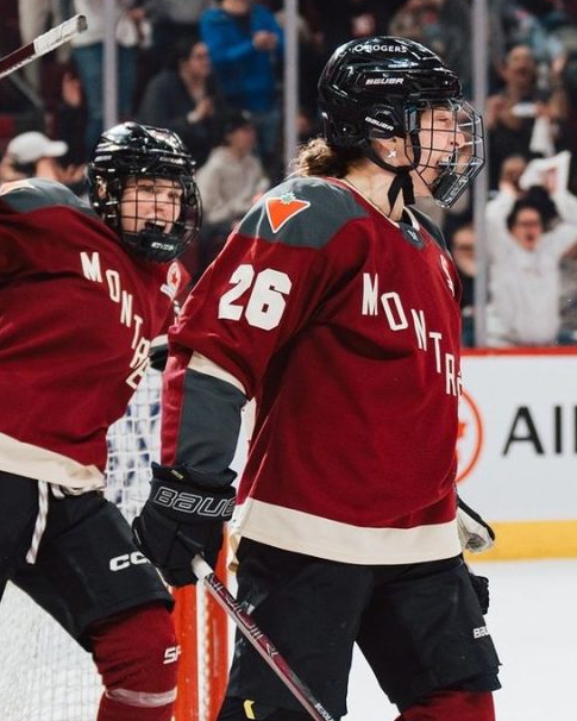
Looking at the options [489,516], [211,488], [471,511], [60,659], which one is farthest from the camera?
[489,516]

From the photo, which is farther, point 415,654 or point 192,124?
point 192,124

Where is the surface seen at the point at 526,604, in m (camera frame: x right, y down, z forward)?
(0.71, 0.73, 12.64)

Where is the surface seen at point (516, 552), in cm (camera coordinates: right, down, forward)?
(79, 66, 1466)

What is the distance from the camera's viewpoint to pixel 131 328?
6.09m

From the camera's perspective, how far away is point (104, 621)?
605 cm

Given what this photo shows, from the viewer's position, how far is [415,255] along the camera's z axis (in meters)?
4.98

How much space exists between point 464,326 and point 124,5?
1814mm

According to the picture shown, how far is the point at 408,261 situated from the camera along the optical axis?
16.2 feet

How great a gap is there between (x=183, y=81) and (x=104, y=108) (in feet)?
1.20

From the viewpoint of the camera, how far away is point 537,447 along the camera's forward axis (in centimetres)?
1467

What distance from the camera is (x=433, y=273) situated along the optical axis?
198 inches

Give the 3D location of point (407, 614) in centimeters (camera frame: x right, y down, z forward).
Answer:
(14, 30, 495)

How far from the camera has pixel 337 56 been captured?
16.4 feet

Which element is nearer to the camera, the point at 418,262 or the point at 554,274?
the point at 418,262

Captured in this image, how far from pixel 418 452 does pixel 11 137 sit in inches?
359

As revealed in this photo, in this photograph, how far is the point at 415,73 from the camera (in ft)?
16.1

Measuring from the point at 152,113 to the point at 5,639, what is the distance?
23.6 feet

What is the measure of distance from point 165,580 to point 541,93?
11059 mm

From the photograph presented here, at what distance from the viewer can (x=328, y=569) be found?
4853mm

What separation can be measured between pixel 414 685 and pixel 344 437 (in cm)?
32

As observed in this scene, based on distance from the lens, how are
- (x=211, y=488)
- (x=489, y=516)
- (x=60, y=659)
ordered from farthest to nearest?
1. (x=489, y=516)
2. (x=60, y=659)
3. (x=211, y=488)

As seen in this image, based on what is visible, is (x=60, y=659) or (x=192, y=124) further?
(x=192, y=124)
